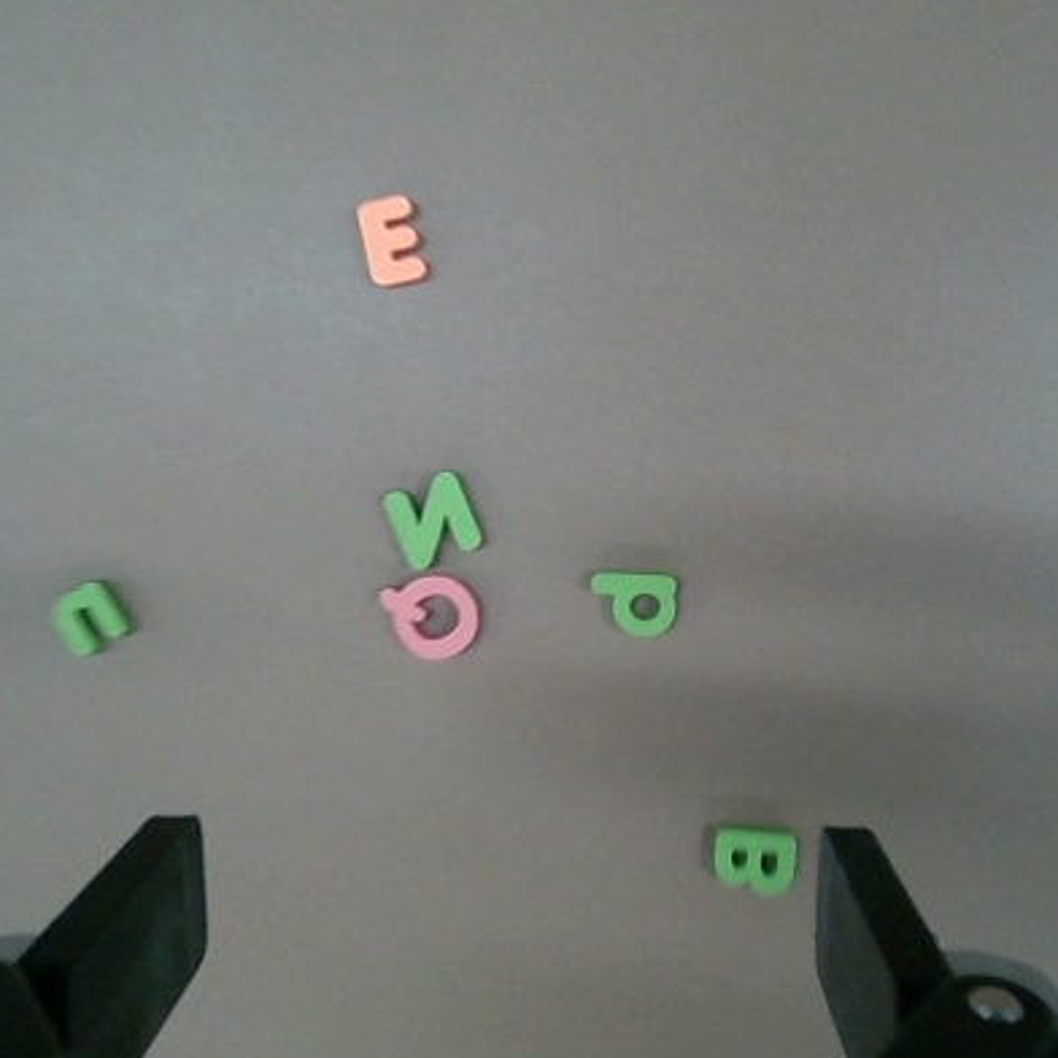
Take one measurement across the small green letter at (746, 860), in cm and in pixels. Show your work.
True size ≈ 3.2 cm
Edges: (713, 860), (794, 860)
Size in pixels = 794 − 713 = 81 px
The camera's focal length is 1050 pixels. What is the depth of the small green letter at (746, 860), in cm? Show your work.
Distance from the camera = focal length × true size ÷ size in pixels = 1050 × 3.2 ÷ 81 = 41.5 cm
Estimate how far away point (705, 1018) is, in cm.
42.5
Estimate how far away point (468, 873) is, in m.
0.421
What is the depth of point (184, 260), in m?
0.402
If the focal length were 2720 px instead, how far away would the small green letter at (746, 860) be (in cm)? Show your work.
Distance from the camera = focal length × true size ÷ size in pixels = 2720 × 3.2 ÷ 81 = 107.5 cm
